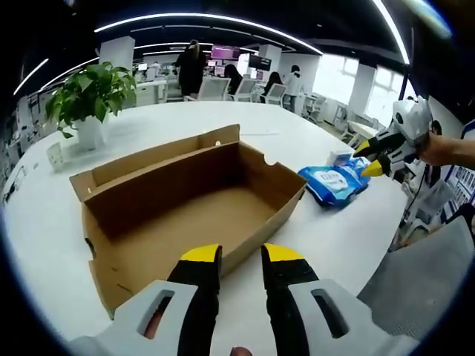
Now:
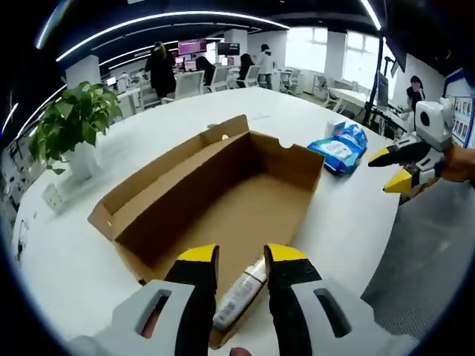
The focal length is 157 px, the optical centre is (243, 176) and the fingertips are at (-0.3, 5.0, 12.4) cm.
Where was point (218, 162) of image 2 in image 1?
[198, 163]
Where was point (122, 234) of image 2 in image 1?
[92, 199]
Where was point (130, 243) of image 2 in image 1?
[96, 209]
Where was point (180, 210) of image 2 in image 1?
[151, 197]
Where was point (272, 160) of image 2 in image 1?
[254, 175]
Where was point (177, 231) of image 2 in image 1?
[145, 216]
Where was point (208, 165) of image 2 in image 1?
[187, 162]
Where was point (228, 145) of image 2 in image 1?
[212, 149]
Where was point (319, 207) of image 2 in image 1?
[292, 232]
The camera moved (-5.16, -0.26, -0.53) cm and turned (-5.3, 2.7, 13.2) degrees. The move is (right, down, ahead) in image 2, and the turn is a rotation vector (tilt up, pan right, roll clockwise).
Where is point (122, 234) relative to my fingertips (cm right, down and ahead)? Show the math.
In image 1: (92, 199)
Lens distortion: too large to triangulate
Depth ≈ 13.1 cm
Right of the camera ≈ -13.7 cm
Down from the camera ≈ 6.6 cm
From the fingertips = (right, down, depth) - fingertips = (-13.7, 6.6, 13.1) - (-0.3, 5.0, 12.4) = (-13.4, 1.6, 0.7) cm
Between the fingers? no
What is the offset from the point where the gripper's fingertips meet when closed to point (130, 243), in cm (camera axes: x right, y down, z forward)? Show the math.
In image 1: (96, 209)
Lens distortion: too large to triangulate
Depth ≈ 14.4 cm
Right of the camera ≈ -13.8 cm
Down from the camera ≈ 8.3 cm
From the fingertips = (right, down, depth) - fingertips = (-13.8, 8.3, 14.4) - (-0.3, 5.0, 12.4) = (-13.5, 3.3, 2.0) cm
Between the fingers? no
